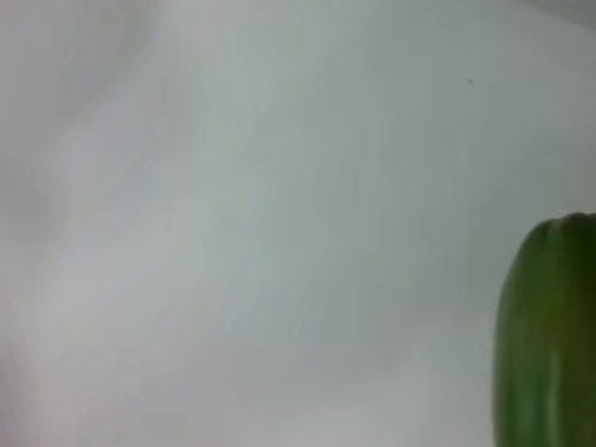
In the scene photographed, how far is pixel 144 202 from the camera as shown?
12.23 inches

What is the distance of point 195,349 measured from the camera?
0.955 ft

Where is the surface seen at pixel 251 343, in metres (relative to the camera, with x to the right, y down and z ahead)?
(-0.013, 0.034, 0.286)

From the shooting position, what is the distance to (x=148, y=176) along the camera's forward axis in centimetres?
31.3

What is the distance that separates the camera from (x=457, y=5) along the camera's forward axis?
11.63 inches

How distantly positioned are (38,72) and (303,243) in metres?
0.114

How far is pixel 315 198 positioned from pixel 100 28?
101 millimetres

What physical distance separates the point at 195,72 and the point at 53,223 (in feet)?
0.213

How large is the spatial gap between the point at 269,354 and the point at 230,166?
0.060m

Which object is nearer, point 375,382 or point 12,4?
point 375,382

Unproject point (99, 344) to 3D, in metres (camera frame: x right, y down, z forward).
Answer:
(-0.059, 0.036, 0.302)

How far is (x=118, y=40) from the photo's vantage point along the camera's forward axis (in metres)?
0.332

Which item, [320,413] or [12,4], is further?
[12,4]

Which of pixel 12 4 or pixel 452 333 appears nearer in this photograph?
pixel 452 333

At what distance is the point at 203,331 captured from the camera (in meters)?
0.292

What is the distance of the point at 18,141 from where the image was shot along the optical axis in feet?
1.090

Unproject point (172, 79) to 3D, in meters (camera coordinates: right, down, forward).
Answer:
(-0.040, -0.046, 0.321)

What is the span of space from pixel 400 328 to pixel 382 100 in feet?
0.228

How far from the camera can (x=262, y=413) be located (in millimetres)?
279

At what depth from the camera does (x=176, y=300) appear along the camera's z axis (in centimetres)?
29.8

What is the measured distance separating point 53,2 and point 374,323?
0.532ft
